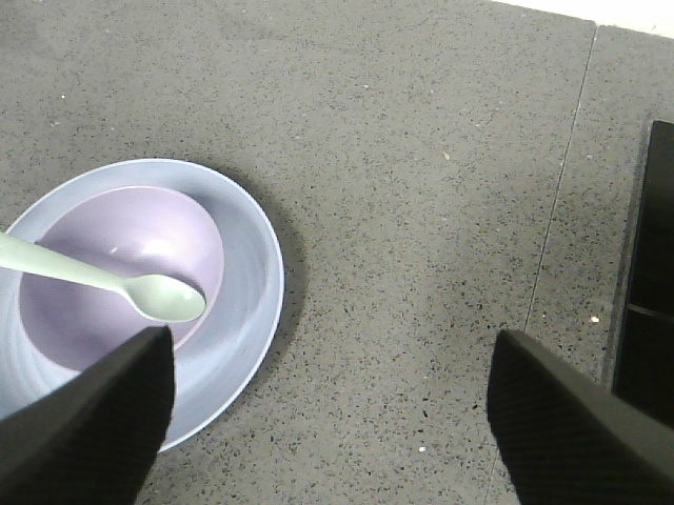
(1) is the lavender bowl located at [137, 230] left of the jaws
Solution: yes
(2) Is the plate located at [221, 358] positioned to the left or right of the gripper in this frame?
Solution: left
(3) How far must the jaws travel forward to reach the level of the lavender bowl located at [137, 230]?
Solution: ~281 mm
(4) Report the depth value at the plate located at [221, 358].
Solution: ~369 mm
